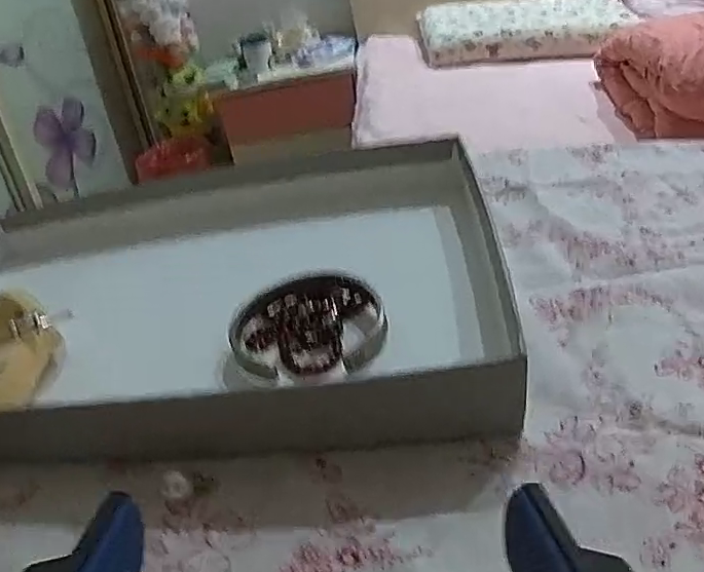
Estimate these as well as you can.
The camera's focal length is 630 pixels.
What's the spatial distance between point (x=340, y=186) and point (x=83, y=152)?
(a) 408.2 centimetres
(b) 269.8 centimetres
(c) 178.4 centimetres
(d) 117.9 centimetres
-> c
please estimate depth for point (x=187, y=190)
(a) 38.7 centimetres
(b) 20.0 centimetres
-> a
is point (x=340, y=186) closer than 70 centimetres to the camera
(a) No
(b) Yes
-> b
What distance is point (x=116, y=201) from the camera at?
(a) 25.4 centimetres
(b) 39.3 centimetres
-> b
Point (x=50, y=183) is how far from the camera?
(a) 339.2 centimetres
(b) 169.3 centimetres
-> b
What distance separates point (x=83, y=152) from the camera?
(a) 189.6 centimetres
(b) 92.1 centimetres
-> a
